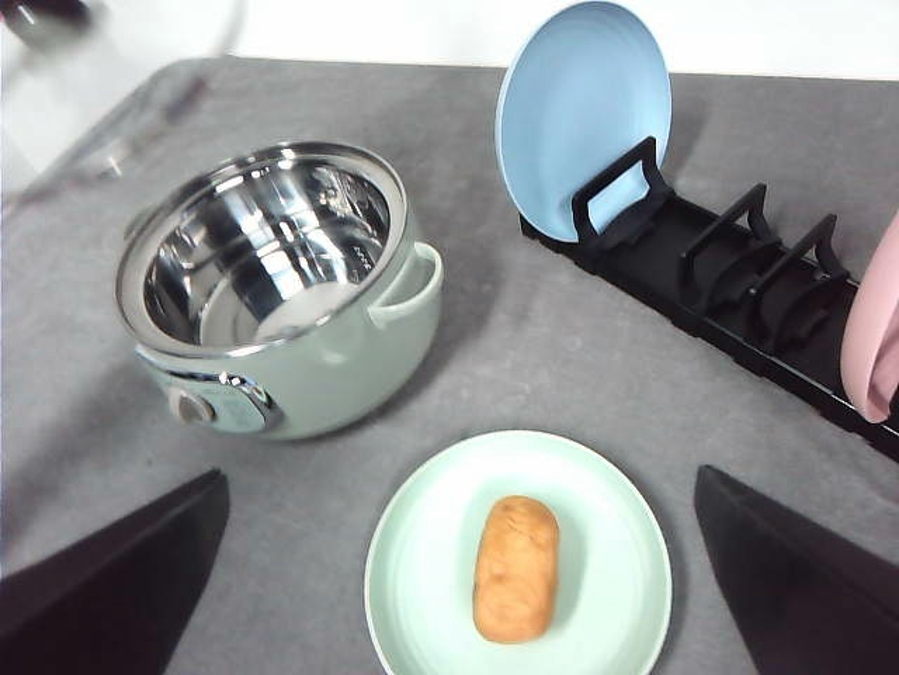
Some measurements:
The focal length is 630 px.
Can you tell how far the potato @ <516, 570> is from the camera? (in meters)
0.390 m

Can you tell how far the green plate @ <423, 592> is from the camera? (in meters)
0.438 m

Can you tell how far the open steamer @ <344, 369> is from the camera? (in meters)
0.466 m

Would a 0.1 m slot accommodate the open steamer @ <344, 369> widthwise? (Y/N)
N

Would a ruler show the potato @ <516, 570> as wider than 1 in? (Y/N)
Y

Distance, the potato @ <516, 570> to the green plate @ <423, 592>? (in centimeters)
8.3 cm

